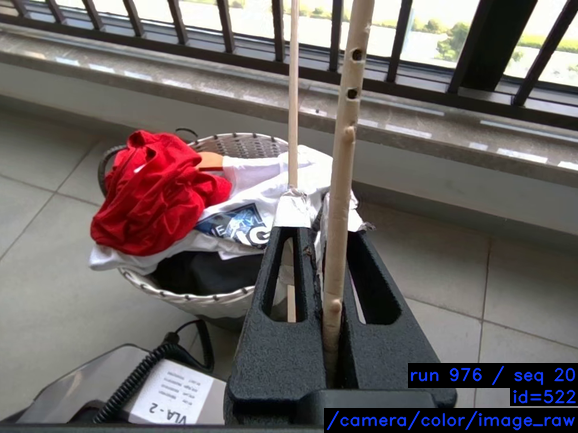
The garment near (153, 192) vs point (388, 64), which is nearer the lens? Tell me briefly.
The garment near (153, 192) is the nearer one.
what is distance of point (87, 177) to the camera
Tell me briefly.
The depth is 117.2 cm.
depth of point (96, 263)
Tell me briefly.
About 61.5 cm from the camera.
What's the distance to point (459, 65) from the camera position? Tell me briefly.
It's about 76.8 cm away.
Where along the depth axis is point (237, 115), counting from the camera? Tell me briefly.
95.0 cm, roughly.
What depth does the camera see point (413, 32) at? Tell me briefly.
It's 80.3 cm away.
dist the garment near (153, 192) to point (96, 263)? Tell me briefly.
~15.4 cm
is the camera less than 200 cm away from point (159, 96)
Yep.
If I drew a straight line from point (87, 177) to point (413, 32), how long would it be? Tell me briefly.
~97.6 cm
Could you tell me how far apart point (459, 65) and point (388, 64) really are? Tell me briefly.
My estimate is 13.5 cm.
